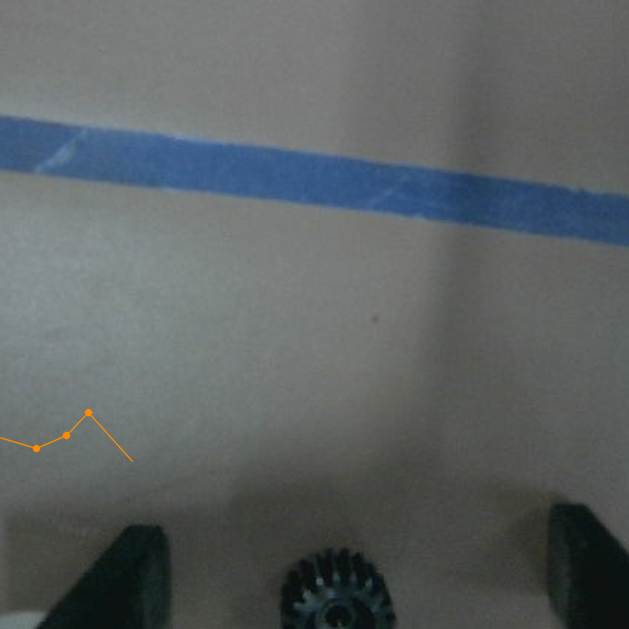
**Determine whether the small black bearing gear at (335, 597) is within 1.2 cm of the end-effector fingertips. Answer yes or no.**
No

